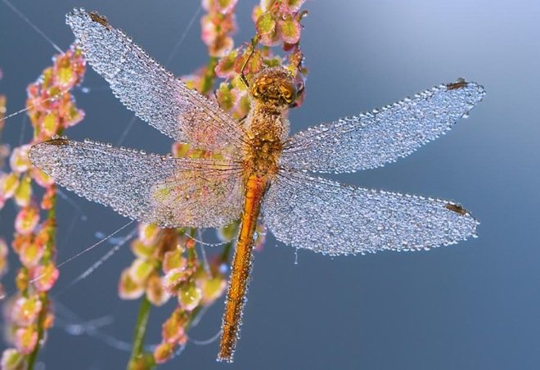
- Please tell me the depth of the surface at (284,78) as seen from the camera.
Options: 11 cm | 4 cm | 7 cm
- 11 cm
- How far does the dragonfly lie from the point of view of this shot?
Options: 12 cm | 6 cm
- 12 cm
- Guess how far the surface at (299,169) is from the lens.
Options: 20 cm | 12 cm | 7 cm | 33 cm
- 12 cm
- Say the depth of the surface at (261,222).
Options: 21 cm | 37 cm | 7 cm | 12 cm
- 12 cm
